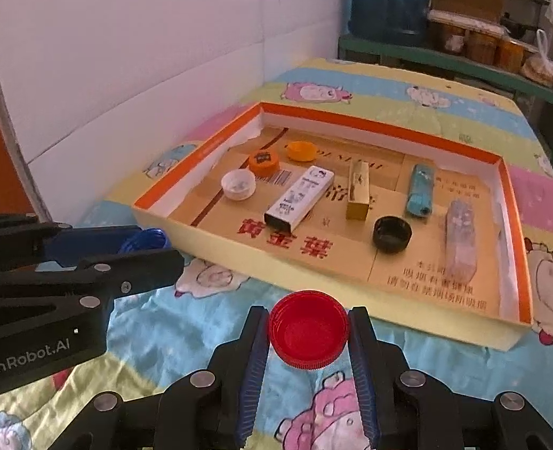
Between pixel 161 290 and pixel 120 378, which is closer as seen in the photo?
pixel 120 378

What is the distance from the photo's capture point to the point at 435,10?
0.798m

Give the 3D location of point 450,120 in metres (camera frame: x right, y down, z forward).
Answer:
(0.266, -0.164, 0.442)

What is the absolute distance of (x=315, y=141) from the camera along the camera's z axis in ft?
1.234

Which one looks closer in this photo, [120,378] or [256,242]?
[120,378]

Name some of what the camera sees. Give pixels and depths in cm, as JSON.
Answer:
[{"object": "red bottle cap", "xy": [309, 334], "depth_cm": 11.4}]

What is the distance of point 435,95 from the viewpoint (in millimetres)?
534

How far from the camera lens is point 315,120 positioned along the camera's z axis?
0.379m

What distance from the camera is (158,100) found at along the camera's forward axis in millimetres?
357

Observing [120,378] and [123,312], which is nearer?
[120,378]

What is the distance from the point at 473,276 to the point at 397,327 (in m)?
0.081

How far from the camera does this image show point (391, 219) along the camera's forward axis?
0.822ft

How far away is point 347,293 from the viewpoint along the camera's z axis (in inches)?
7.73

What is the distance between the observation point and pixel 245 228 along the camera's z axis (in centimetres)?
26.7

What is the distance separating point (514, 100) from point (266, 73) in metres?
1.516

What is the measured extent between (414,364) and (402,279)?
2.67 inches

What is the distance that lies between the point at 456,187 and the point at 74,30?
0.410 m

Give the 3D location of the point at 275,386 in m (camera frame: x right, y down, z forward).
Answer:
(-0.002, 0.092, 0.172)
